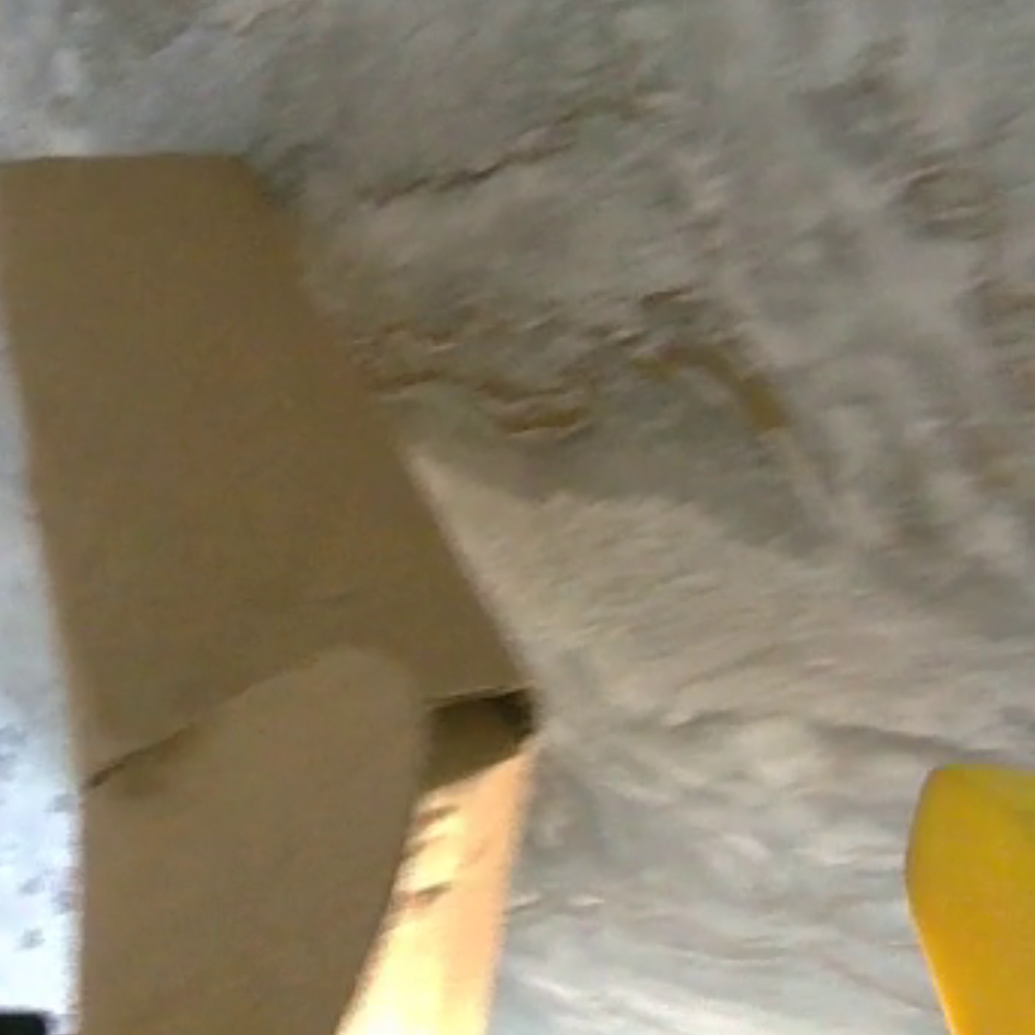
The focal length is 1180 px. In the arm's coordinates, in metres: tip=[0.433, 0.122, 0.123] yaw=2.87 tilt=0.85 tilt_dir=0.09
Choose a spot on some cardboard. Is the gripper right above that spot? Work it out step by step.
Cardboard: at (236, 482)
Spot straight below the gripper: (988, 277)
Offset right in the image ≈ -0.065 m
Offset up in the image ≈ -0.032 m
Image right, in the arm's axes = (cos(yaw), sin(yaw)) = (cos(2.87), sin(2.87)) = (-0.963, 0.268)
Image up, in the arm's axes = (-sin(yaw), cos(yaw)) = (-0.268, -0.963)
Move = offset right × image right + offset up × image up = -0.065 × (-0.963, 0.268) + (-0.032) × (-0.268, -0.963) = (0.071, 0.013) m
Target = tip + move = (0.433, 0.122) + (0.071, 0.013) = (0.504, 0.135) m
Length of the move = √(0.071² + 0.013²) = 0.072 m
Lined up (within 0.02 m)? 0.072 ≥ 0.02, so no
